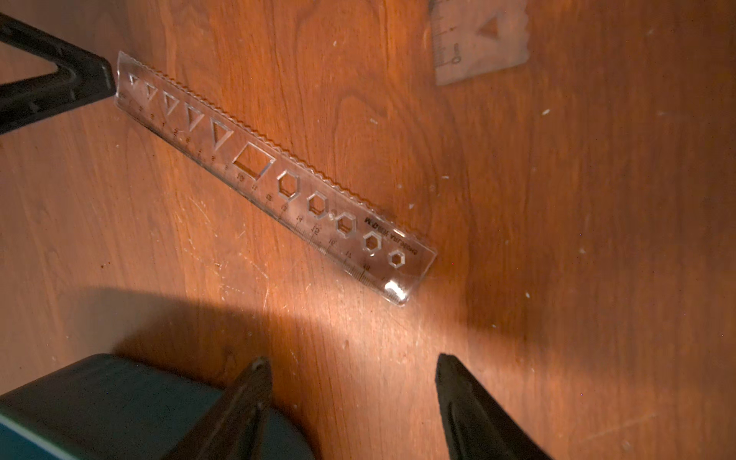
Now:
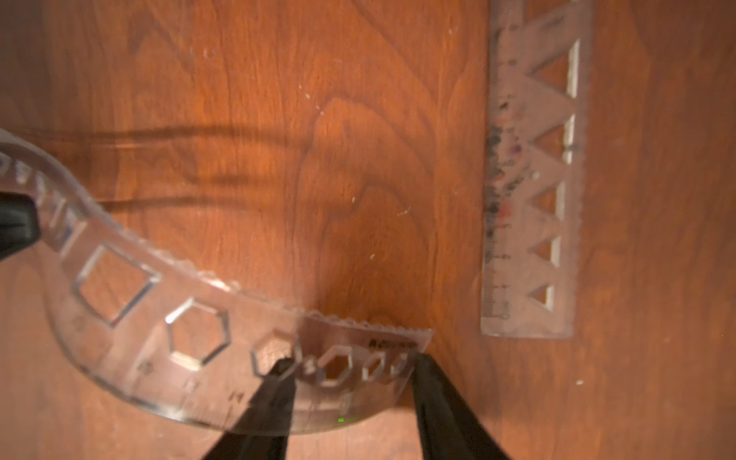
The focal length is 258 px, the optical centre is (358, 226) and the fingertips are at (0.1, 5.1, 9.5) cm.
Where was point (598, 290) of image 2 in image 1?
[556, 0]
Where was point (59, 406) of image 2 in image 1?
[160, 224]
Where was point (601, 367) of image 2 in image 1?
[569, 88]
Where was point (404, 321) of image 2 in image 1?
[368, 96]
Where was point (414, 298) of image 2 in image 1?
[373, 70]
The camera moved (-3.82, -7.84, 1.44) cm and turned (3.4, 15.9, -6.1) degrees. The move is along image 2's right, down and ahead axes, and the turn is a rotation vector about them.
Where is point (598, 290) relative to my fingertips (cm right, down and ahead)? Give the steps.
Same point in image 1: (556, 0)
Lens distortion: small, but non-square pixels can throw off triangulation
Estimated depth: about 8.9 cm
Right of the camera = (x - centre x) * depth / focal length = (598 - 358) * 8.9 / 258 = 8.3 cm
Down from the camera = (y - centre y) * depth / focal length = (290 - 226) * 8.9 / 258 = 2.2 cm
Offset = (right, down, depth) - fingertips = (8.3, 2.2, 8.9) - (0.1, 5.1, 9.5) = (8.2, -2.9, -0.6) cm
Between the fingers? no
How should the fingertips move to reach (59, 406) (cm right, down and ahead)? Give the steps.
Same point in image 1: (160, 224)
Lens distortion: small
With the camera's turn undone = (160, 224) rotated by (-3.4, -15.9, 6.1) degrees = (12, 209)
Disparity in y = 209 - 406 = -197 px
Pixels from centre = 209 - 226 = -17 px
Depth = (focal length * move down - pixels from centre * move ahead) / disparity = (258 * (-7.84) - (-17) * 1.44) / (-197) = (-2022.72 - (-24.48)) / (-197) = -1998.24 / (-197) = 10.1 cm
Right of the camera: about -11.7 cm
Down from the camera: about 6.6 cm
Offset = (right, down, depth) - fingertips = (-11.7, 6.6, 10.1) - (0.1, 5.1, 9.5) = (-11.8, 1.5, 0.6) cm
Between the fingers? no
